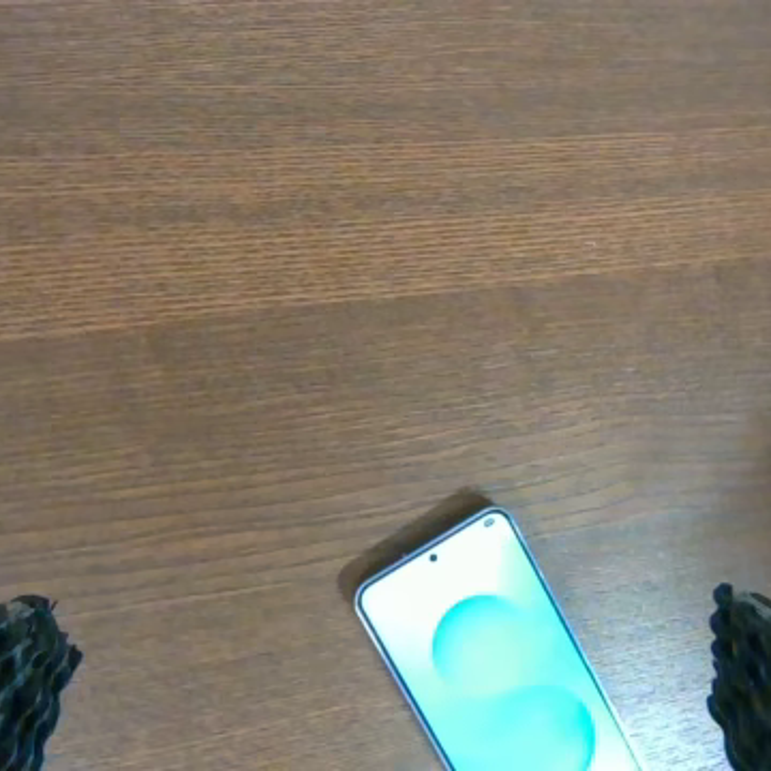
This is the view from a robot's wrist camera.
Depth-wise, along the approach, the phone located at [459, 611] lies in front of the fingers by 134 mm.
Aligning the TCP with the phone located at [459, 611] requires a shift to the right.
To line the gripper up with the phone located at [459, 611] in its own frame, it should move 25 mm to the right and 126 mm down.
